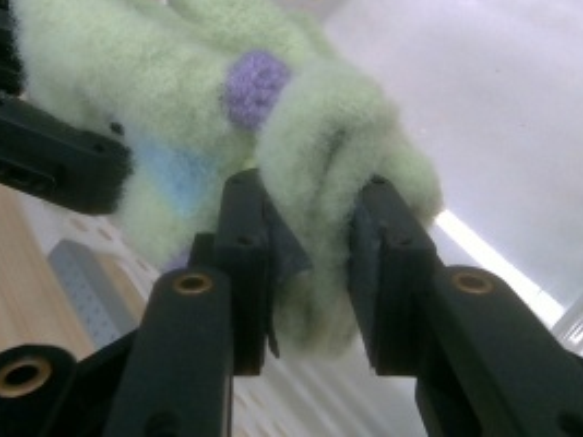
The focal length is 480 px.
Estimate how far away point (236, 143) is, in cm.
9.2
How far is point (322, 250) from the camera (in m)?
0.089
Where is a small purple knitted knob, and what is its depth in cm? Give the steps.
Position in the image: (258, 73)
Opposite edges: (233, 121), (270, 54)
Size in the image = sqrt((270 - 233)^2 + (121 - 54)^2) = 77 px
Physical size ≈ 1.5 cm
Distance from the camera = focal length * physical size / size in the image = 480 * 1.5 / 77 = 9.4 cm
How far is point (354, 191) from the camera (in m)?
0.088
